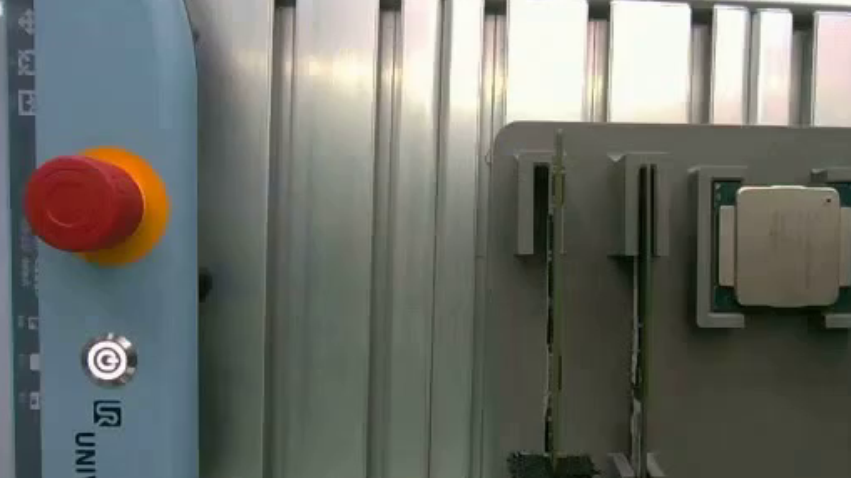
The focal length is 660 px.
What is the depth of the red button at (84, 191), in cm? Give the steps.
True span ~ 2.7 cm
Edges: (84, 156), (84, 249)
Span in pixels = 249 - 156 = 93 px
Depth = focal length * true span / span in pixels = 660 * 2.7 / 93 = 19.2 cm
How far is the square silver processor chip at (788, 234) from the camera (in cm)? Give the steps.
True span ~ 4.3 cm
Edges: (787, 307), (789, 186)
Span in pixels = sqrt((789 - 787)**2 + (307 - 186)**2) = 121 px
Depth = focal length * true span / span in pixels = 660 * 4.3 / 121 = 23.5 cm
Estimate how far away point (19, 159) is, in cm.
21.1
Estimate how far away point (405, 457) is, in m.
0.253
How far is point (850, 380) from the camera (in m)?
0.250
